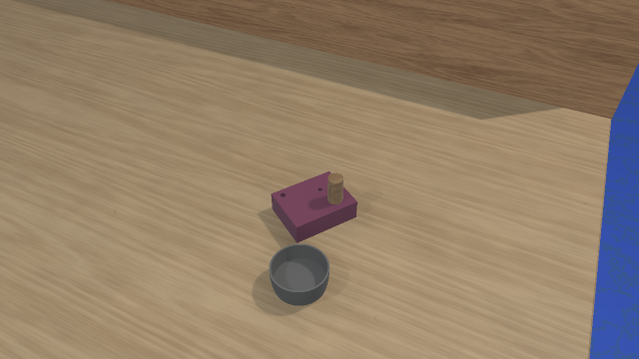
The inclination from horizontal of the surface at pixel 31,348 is 0°.
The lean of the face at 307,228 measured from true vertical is 1°.
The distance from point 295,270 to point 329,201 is 8.9 cm.
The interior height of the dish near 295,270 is 1.9 cm.
